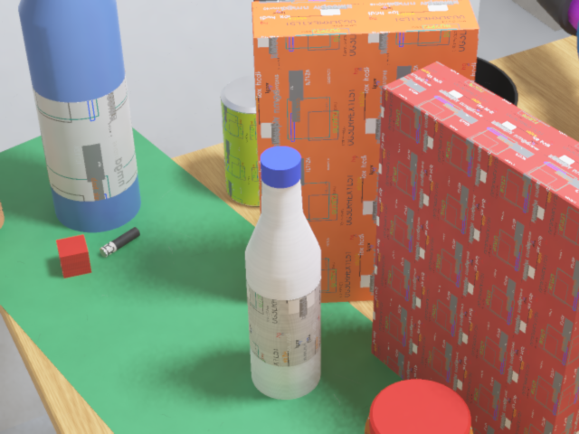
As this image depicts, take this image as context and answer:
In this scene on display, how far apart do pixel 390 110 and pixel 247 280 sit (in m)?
0.183

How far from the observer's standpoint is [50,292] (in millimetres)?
1083

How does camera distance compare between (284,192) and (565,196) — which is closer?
(565,196)

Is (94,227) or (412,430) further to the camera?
(94,227)

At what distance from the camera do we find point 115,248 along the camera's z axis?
1.121 metres

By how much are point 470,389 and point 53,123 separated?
1.500ft

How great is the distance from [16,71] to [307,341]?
2.310ft

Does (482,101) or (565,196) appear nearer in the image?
(565,196)

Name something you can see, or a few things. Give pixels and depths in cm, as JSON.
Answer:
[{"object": "battery", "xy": [119, 241], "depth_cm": 112.5}]

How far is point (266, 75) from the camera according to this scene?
35.72 inches

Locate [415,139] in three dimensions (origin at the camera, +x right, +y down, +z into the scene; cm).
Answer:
(9.2, -5.6, 83.4)

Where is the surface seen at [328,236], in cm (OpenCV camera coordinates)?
(3.5, 1.7, 101.5)

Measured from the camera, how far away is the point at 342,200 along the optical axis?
0.990m

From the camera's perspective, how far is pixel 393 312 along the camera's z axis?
95.7cm

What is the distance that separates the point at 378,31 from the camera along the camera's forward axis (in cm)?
88.9

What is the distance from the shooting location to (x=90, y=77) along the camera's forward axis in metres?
1.041

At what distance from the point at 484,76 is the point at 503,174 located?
47.1 centimetres

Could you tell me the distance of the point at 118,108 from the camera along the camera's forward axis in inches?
42.61
